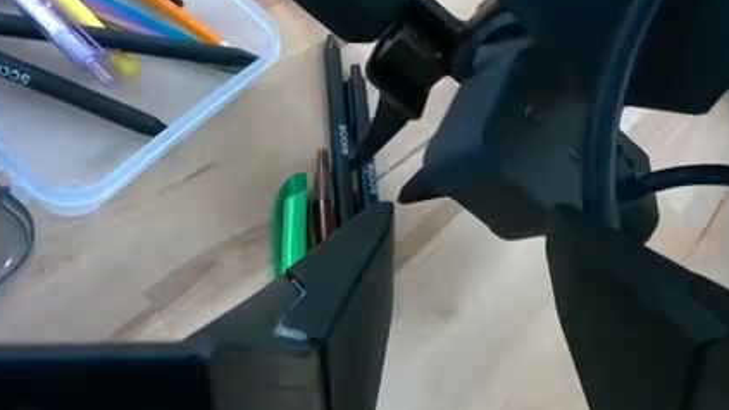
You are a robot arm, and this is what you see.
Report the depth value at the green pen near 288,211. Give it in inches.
10.8 inches.
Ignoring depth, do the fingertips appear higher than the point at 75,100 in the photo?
No.
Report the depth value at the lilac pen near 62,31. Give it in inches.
9.5 inches.
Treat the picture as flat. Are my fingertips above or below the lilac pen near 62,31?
Below.
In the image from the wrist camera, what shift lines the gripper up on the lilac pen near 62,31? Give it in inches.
Left by 6.6 inches, up by 0.5 inches.
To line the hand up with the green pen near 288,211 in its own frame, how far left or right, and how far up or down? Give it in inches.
Left by 3.0 inches, down by 3.0 inches.
